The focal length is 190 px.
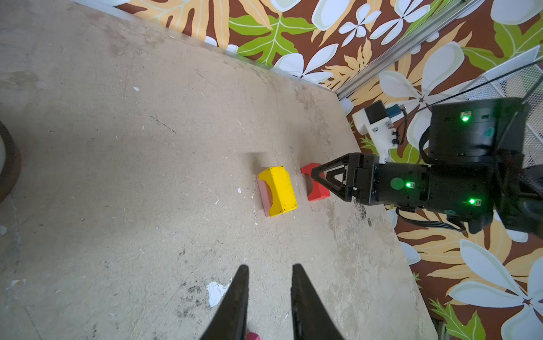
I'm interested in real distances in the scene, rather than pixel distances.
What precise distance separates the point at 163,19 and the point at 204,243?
1.044ft

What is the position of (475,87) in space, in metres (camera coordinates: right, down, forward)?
(0.409, -0.150, 0.378)

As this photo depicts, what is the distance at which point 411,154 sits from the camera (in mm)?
578

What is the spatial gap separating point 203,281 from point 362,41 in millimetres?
606

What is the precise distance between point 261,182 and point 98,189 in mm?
176

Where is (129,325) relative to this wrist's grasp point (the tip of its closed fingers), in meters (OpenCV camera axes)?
(-0.111, 0.066, 0.057)

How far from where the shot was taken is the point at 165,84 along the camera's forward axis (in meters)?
0.245

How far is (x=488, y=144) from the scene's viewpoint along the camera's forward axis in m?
0.187

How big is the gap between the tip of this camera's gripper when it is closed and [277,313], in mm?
182

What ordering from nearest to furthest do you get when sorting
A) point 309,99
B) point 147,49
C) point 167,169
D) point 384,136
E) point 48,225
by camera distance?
point 48,225, point 167,169, point 147,49, point 384,136, point 309,99

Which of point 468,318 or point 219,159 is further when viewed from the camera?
point 468,318

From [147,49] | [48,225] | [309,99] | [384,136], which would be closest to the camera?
[48,225]

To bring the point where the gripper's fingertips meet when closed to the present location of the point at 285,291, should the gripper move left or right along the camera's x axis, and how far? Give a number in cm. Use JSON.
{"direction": "right", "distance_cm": 2.1}

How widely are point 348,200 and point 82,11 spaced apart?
0.388 m

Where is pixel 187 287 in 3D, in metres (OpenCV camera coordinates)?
(-0.080, 0.108, 0.184)

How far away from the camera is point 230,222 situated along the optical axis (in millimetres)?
236

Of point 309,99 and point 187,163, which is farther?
point 309,99

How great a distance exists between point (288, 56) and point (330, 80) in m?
0.225

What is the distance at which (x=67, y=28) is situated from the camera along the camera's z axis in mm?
196

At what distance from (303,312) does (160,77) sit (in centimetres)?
28.1

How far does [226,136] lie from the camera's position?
0.278m

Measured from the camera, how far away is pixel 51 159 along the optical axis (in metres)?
0.155

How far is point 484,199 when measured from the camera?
7.81 inches

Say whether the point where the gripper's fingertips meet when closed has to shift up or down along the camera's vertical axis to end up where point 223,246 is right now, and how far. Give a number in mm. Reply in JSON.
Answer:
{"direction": "down", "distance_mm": 34}

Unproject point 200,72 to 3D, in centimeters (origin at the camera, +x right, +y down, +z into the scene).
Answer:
(-10.7, -13.5, 29.0)

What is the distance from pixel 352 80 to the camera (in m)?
0.656

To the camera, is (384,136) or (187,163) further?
(384,136)
